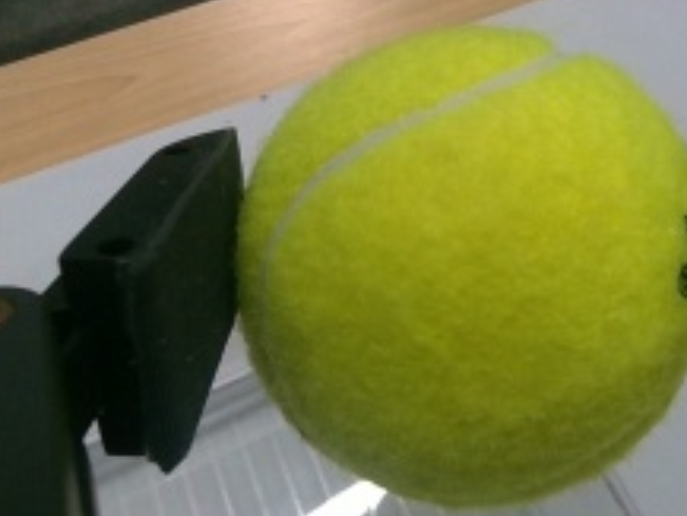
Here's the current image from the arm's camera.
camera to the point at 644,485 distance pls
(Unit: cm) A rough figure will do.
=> roughly 22 centimeters
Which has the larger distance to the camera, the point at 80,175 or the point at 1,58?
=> the point at 1,58
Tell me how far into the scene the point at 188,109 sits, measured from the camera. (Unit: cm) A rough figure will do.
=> roughly 36 centimeters
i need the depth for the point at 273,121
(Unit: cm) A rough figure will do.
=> roughly 32 centimeters
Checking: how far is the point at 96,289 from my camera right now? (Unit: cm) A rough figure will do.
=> roughly 7 centimeters
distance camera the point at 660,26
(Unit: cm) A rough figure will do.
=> roughly 32 centimeters
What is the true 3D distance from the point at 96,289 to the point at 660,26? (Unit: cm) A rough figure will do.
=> roughly 33 centimeters
